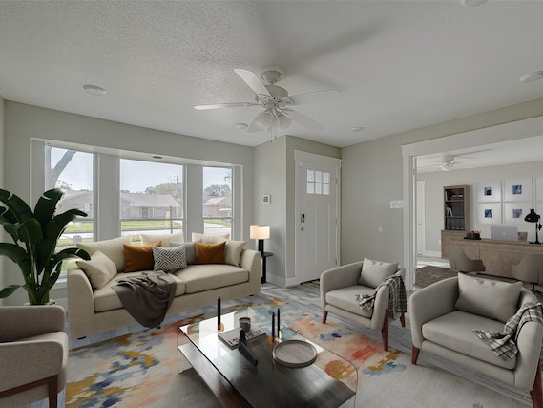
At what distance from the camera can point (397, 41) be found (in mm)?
1939

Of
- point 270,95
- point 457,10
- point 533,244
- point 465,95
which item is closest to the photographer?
point 457,10

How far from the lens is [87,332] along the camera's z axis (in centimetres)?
270

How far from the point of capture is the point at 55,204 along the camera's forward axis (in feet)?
9.16

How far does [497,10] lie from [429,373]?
2.69m

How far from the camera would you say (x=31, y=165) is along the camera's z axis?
3.46m

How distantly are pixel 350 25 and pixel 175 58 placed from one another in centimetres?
145

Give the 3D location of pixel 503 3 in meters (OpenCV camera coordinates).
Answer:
(1.45, -1.25, 1.55)

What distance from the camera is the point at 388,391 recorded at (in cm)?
190

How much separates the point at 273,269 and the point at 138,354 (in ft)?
8.74

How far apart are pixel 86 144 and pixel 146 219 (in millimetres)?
1420

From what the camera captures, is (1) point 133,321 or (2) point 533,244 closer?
(1) point 133,321

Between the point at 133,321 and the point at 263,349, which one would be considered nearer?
the point at 263,349

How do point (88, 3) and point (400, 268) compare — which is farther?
point (400, 268)

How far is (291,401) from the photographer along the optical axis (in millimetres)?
1441

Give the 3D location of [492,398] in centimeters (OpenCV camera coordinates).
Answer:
(159, 140, 179)

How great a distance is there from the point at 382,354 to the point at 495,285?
118cm

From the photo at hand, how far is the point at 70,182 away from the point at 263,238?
3000 millimetres

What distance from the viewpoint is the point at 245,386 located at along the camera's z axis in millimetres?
1567

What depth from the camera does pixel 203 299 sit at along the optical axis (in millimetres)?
3416

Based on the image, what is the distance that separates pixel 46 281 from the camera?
107 inches

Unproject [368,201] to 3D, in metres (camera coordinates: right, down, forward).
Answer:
(1.83, -0.05, 4.76)

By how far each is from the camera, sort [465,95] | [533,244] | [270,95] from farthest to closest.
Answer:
1. [533,244]
2. [465,95]
3. [270,95]
